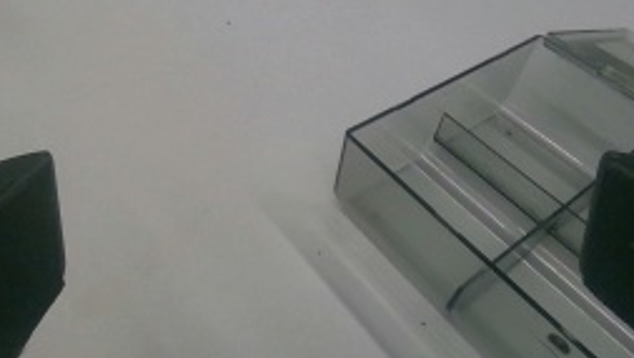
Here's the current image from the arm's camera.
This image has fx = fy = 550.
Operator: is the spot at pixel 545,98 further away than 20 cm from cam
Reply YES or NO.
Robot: YES
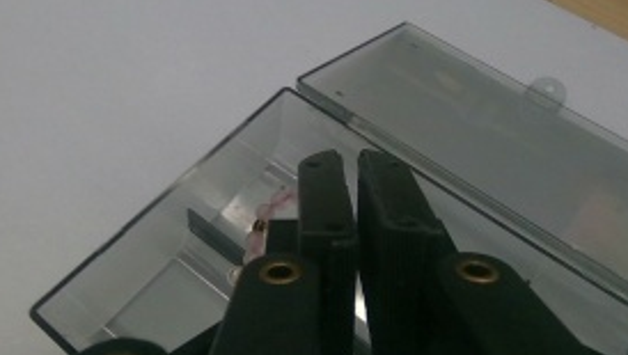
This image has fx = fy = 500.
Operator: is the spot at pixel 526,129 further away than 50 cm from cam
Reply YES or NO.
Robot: NO
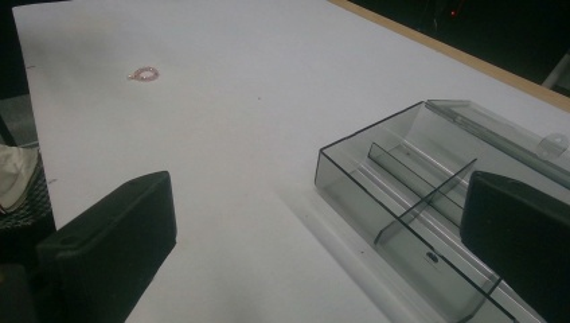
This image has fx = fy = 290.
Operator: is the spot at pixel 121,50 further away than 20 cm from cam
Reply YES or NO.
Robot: YES
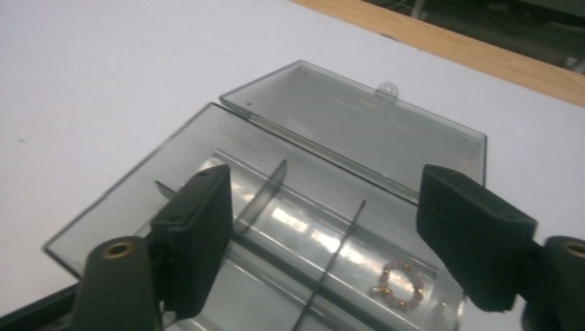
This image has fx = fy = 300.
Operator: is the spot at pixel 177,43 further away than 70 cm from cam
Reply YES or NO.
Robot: NO
